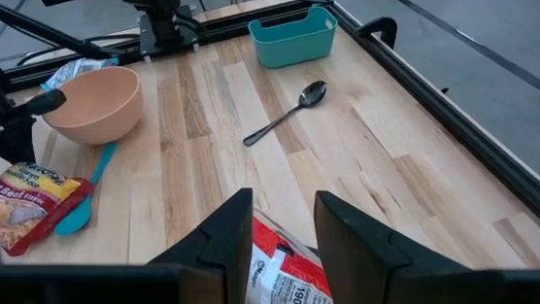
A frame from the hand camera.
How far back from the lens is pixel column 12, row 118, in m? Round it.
It's about 0.41 m away.
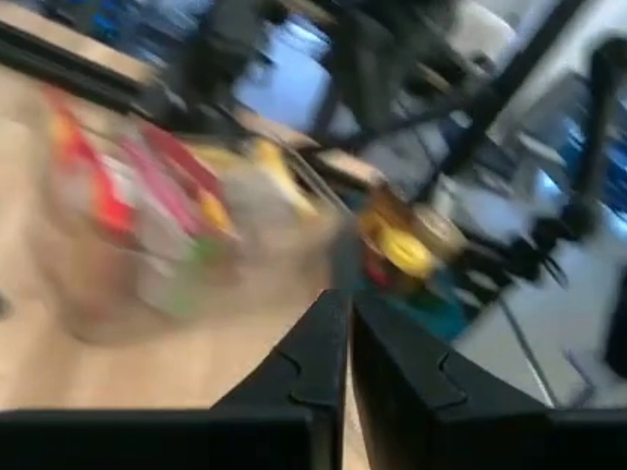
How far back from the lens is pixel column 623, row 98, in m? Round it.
It's about 0.72 m away.
